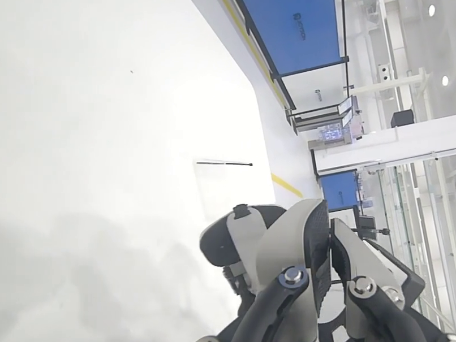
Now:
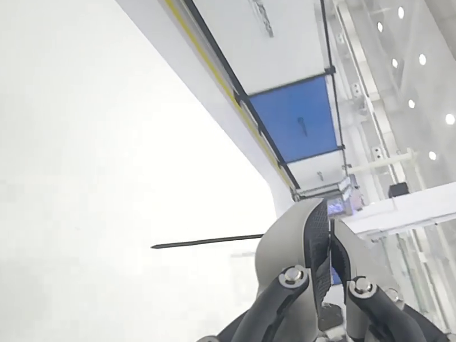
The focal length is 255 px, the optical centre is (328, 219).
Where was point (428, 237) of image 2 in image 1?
[426, 172]
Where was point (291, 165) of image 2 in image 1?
[285, 78]
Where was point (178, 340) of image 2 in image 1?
[114, 257]
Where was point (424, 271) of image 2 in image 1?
[416, 206]
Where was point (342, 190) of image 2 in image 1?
[341, 113]
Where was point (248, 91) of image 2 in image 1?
out of view
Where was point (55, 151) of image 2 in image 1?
out of view
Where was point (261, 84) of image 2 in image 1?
out of view
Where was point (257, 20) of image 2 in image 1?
out of view
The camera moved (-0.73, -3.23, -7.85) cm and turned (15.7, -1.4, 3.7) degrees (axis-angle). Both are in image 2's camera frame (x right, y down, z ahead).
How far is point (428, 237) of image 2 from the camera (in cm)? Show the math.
Match in image 1: (426, 172)
Lens distortion: small
With the camera's turn undone = (426, 172) rotated by (-15.7, 1.4, -3.7) degrees = (431, 236)
Shift in x = 431 - 428 = 3 px, too small to triangulate
Depth by eye: about 466.7 cm
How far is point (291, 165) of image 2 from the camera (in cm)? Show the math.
Match in image 1: (285, 78)
Lens distortion: small
With the camera's turn undone = (285, 78) rotated by (-15.7, 1.4, -3.7) degrees = (289, 162)
Shift in y = 162 - 165 = -3 px, too small to triangulate
Depth by eye: about 340.2 cm
